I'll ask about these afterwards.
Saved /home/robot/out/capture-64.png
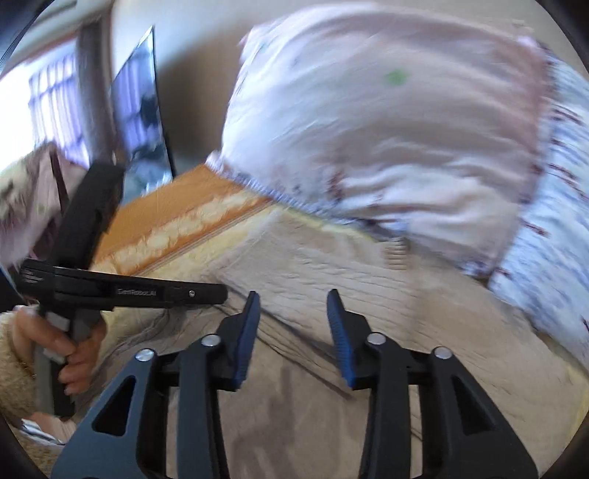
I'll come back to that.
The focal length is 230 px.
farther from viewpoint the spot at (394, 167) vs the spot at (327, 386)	the spot at (394, 167)
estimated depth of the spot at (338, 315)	0.097 m
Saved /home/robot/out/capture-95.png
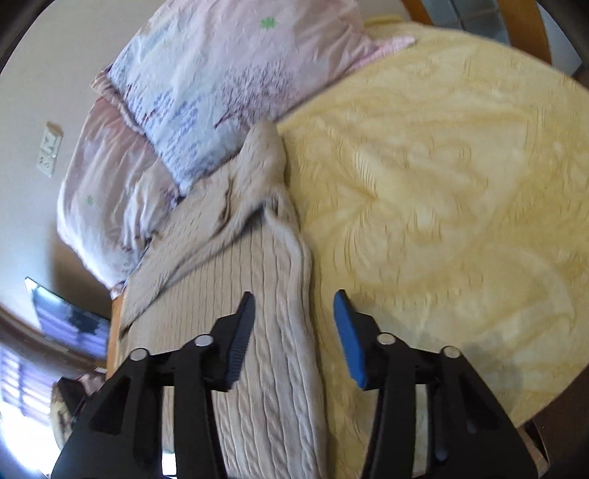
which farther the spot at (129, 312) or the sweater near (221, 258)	the spot at (129, 312)
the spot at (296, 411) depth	0.099 m
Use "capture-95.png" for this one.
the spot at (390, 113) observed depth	0.171 m
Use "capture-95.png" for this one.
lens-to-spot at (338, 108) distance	0.226 m
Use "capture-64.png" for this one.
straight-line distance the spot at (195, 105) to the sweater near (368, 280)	0.767 m
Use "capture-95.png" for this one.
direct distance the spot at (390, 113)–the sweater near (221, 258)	0.216 m
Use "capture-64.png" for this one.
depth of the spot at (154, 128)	0.616 m
